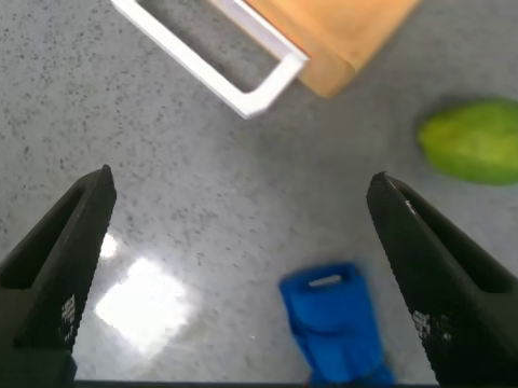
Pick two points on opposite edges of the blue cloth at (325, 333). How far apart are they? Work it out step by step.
Real size ≈ 5.9 cm
Edges: (298, 342), (375, 319)
Size in pixels = √((375 - 298)² + (342 - 319)²) = 80 px
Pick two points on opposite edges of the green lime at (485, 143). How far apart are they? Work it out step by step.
Real size ≈ 5.9 cm
Edges: (485, 100), (485, 183)
Size in pixels = 183 - 100 = 83 px
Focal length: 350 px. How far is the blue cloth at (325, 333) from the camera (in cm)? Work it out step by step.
Depth = focal length · real size / size in pixels = 350 · 5.9 / 80 = 25.8 cm
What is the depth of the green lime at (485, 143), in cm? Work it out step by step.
Depth = focal length · real size / size in pixels = 350 · 5.9 / 83 = 24.9 cm
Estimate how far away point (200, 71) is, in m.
0.255
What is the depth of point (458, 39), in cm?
28.9
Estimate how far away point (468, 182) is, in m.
0.293
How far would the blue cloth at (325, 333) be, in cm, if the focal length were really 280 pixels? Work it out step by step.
Depth = focal length · real size / size in pixels = 280 · 5.9 / 80 = 20.6 cm
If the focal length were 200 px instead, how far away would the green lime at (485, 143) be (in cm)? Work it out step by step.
Depth = focal length · real size / size in pixels = 200 · 5.9 / 83 = 14.2 cm
